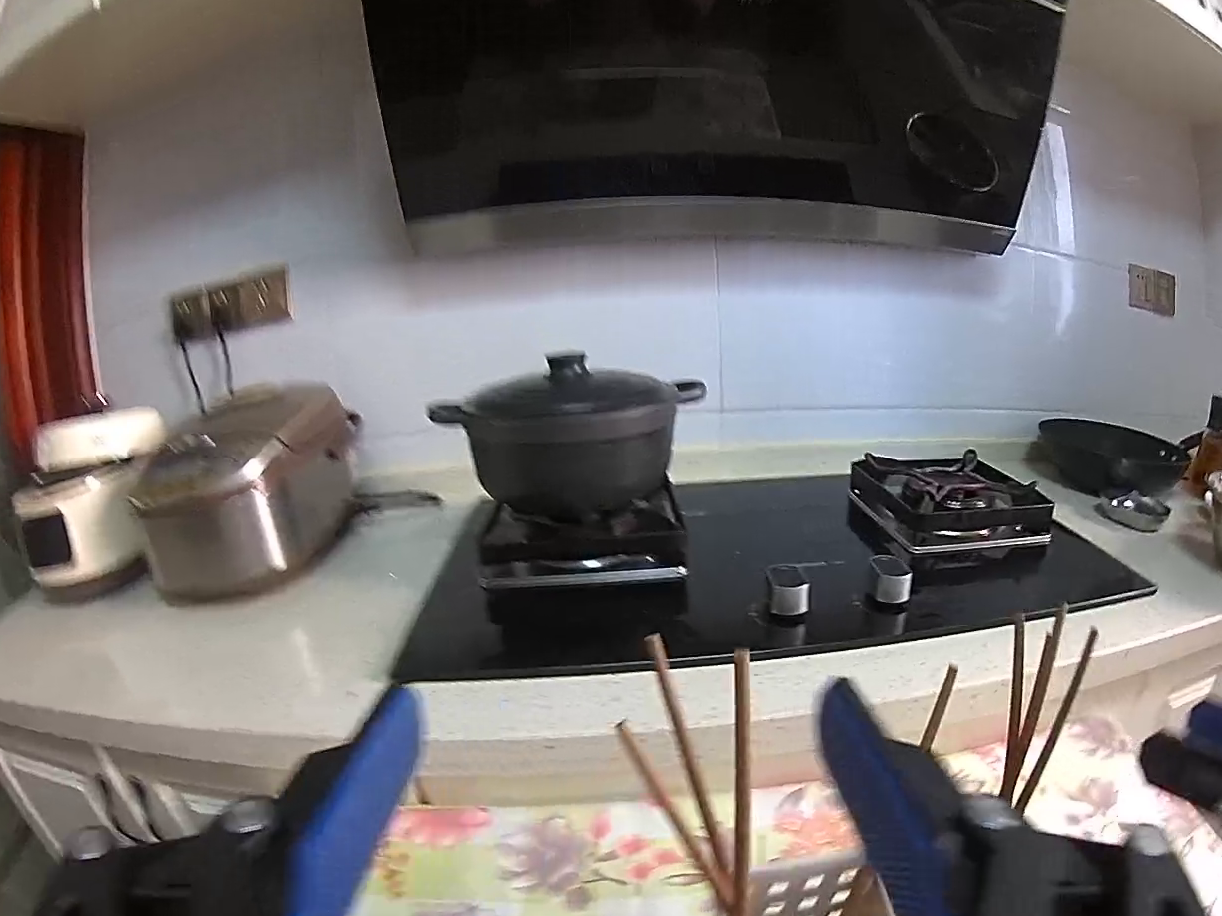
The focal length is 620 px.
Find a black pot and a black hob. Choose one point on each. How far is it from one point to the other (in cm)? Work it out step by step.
Black pot: at (575, 440), depth ≈ 56.6 cm
Black hob: at (470, 633), depth ≈ 54.5 cm
Difference across the image ≈ 20.1 cm
Depth difference = 56.6 − 54.5 = 2.1 cm
Distance = √(difference across the image² + depth difference²) = √(20.1² + 2.1²) = 20.2 cm
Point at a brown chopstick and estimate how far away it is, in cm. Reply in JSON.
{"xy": [1091, 642], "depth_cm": 21.4}
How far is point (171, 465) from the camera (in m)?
0.57
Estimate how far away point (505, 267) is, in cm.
85.4
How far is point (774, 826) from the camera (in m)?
0.43
